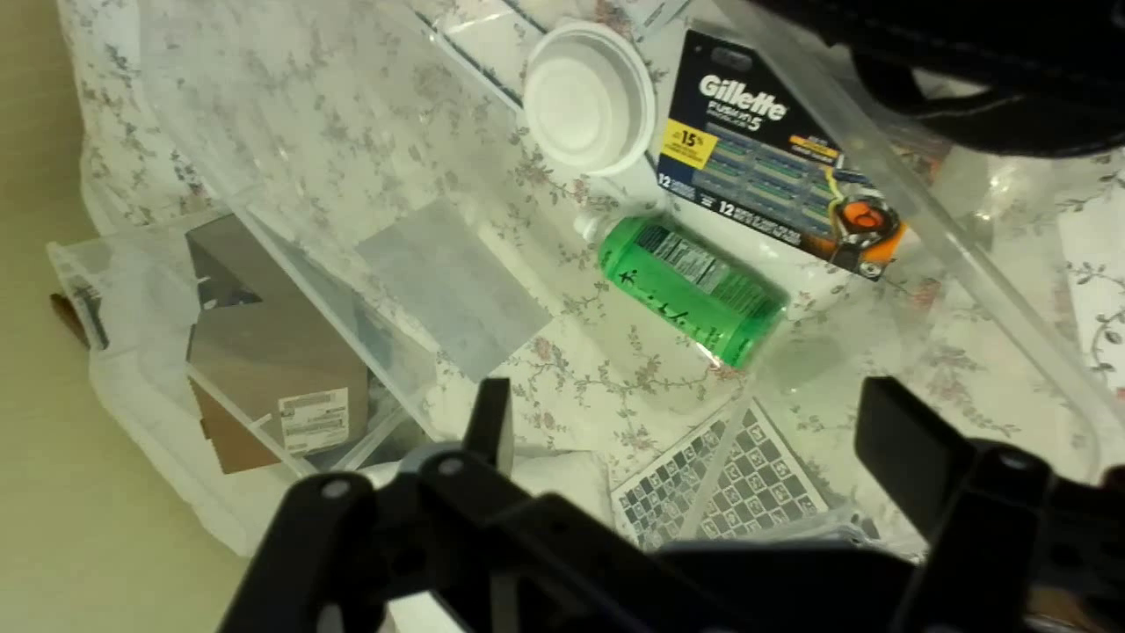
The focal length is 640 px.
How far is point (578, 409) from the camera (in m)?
0.72
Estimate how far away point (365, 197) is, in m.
0.76
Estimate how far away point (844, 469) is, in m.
0.54
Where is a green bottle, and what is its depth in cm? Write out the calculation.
Pixel: (695, 285)
Opposite edges: (650, 309), (700, 239)
Size in the image = √((700 - 650)² + (309 - 239)²) = 86 px
Actual size ≈ 7.0 cm
Depth = focal length · actual size / size in the image = 640 · 7.0 / 86 = 52.1 cm
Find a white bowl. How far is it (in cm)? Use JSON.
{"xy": [586, 100], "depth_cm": 49.9}
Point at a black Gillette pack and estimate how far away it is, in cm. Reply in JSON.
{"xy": [751, 149], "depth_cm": 45.0}
